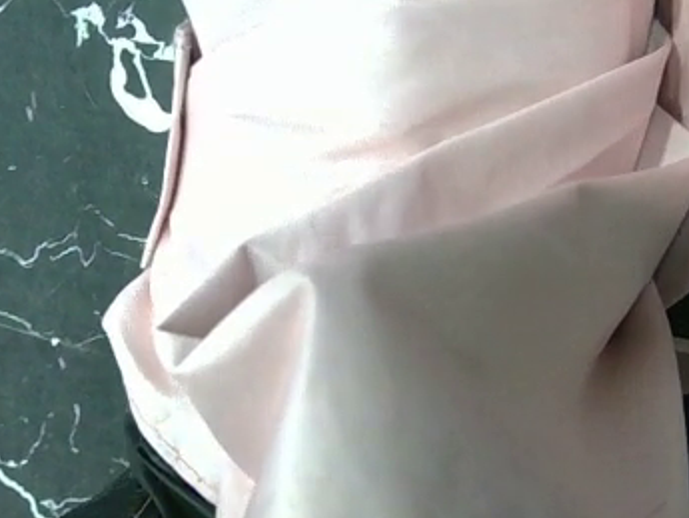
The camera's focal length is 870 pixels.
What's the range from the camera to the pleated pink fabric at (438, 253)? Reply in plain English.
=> 85 millimeters or so.
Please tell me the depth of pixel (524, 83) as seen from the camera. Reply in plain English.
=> Around 99 millimeters.
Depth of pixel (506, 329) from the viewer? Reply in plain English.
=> 86 millimeters from the camera.
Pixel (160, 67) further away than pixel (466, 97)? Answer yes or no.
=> yes
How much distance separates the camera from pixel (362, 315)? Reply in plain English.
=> Roughly 81 millimeters.
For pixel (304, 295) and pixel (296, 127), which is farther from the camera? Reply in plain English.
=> Pixel (296, 127).
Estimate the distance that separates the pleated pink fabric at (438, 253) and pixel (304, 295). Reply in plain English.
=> Straight line: 14 millimeters.
